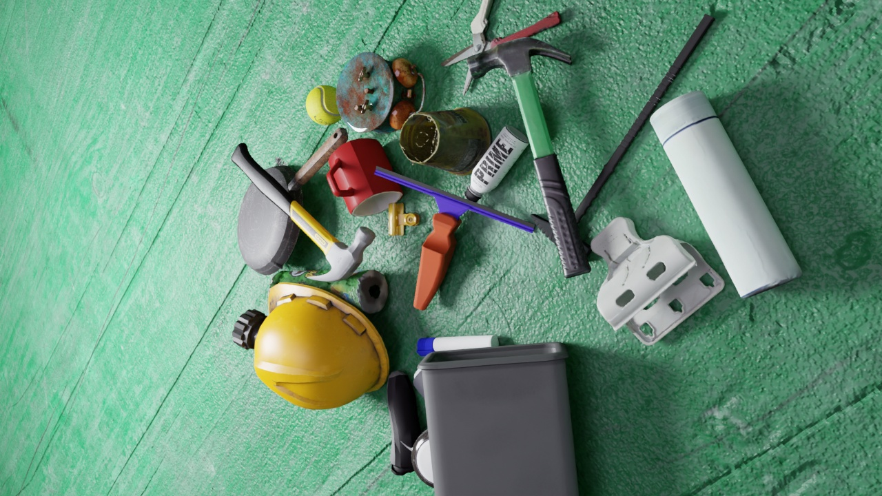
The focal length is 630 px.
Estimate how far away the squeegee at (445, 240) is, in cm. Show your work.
Edge pixels: (374, 172), (534, 232)
Real span parallel to the image plane ≈ 25.2 cm
Span in pixels = √((534 − 374)² + (232 − 172)²) = 171 px
Distance from the camera = focal length × real span ÷ span in pixels = 630 × 25.2 ÷ 171 = 92.8 cm
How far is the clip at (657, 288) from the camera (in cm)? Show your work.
Edge pixels: (603, 229), (685, 320)
Real span parallel to the image plane ≈ 14.5 cm
Span in pixels = √((685 − 603)² + (320 − 229)²) = 122 px
Distance from the camera = focal length × real span ÷ span in pixels = 630 × 14.5 ÷ 122 = 74.9 cm
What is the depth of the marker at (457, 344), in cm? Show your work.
Edge pixels: (416, 347), (498, 341)
Real span parallel to the image plane ≈ 12.2 cm
Span in pixels = √((498 − 416)² + (347 − 341)²) = 82 px
Distance from the camera = focal length × real span ÷ span in pixels = 630 × 12.2 ÷ 82 = 93.7 cm
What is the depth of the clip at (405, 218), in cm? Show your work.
Edge pixels: (401, 202), (401, 235)
Real span parallel to the image plane ≈ 5.2 cm
Span in pixels = 235 − 202 = 33 px
Distance from the camera = focal length × real span ÷ span in pixels = 630 × 5.2 ÷ 33 = 99.3 cm
